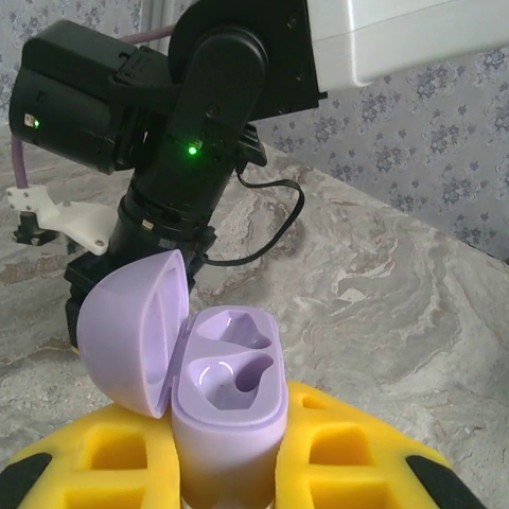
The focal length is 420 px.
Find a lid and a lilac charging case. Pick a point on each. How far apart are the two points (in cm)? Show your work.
Lid: pixel (134, 315), depth: about 6.7 cm
Lilac charging case: pixel (213, 365), depth: about 7.4 cm
Gap in the image plane: about 1.6 cm
Depth gap = 7.4 - 6.7 = 0.7 cm
Total distance = sqrt(gap in the image plane^2 + depth gap^2) = sqrt(1.6^2 + 0.7^2) = 1.7 cm
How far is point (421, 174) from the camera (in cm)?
66.9
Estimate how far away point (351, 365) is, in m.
0.413
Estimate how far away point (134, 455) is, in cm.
6.8
